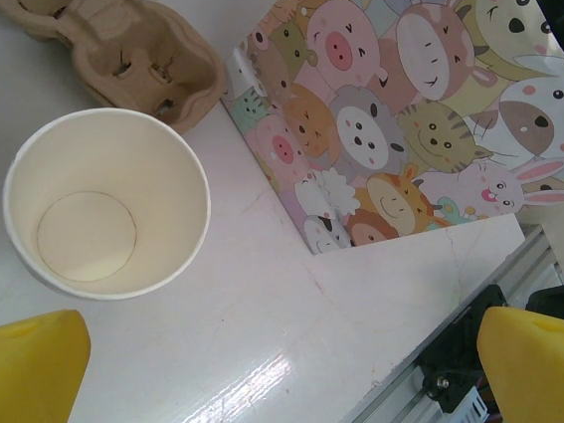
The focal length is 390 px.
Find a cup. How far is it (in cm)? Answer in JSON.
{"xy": [108, 204], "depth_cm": 27.0}
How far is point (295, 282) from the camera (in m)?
0.38
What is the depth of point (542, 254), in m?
0.66
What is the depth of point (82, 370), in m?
0.09
